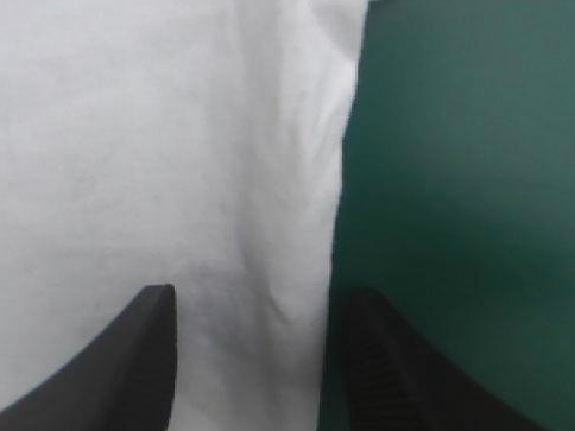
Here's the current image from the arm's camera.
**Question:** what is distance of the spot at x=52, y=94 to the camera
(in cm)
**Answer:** 11.6 centimetres.

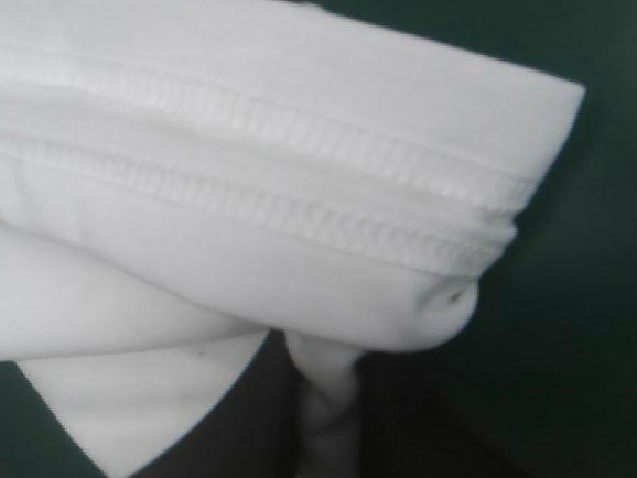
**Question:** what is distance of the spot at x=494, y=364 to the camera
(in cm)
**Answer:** 11.1 centimetres.

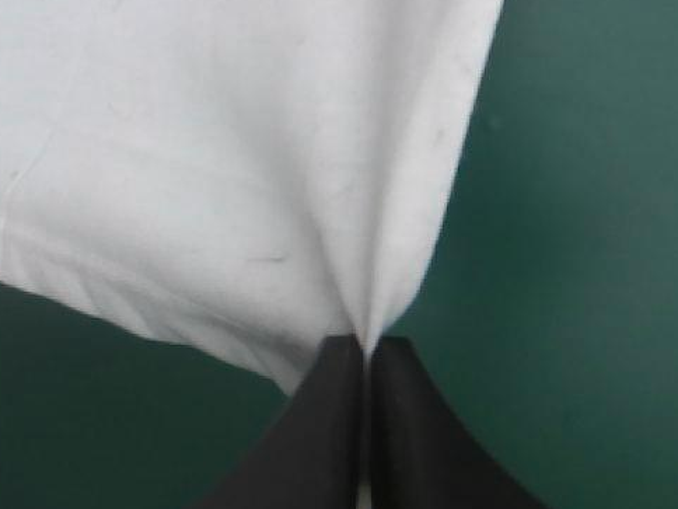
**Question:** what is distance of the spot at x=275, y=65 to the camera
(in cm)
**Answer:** 21.7 centimetres.

